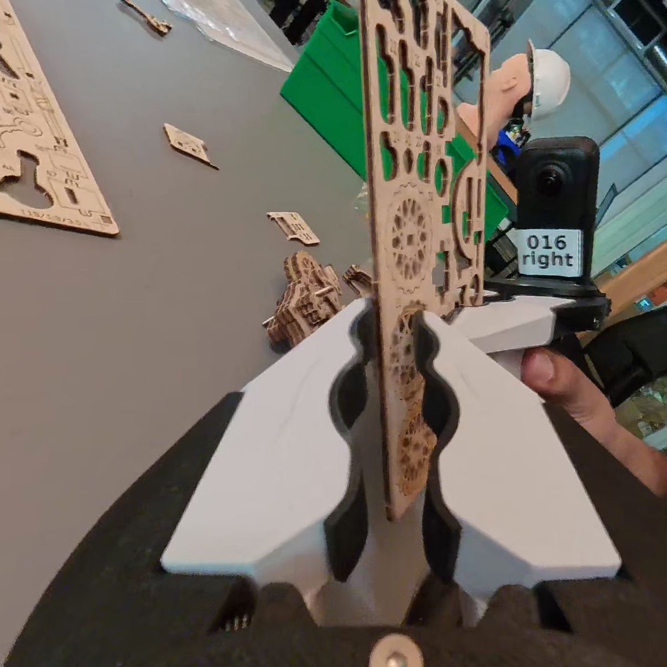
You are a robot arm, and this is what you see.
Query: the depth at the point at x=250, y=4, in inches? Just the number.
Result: 27.1
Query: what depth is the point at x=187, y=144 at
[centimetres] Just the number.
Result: 30.6
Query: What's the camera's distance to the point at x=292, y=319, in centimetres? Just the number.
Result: 22.1
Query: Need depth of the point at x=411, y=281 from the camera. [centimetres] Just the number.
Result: 14.0
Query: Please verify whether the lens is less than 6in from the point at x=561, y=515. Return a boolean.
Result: True
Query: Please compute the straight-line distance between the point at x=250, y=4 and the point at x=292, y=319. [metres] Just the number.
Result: 0.657
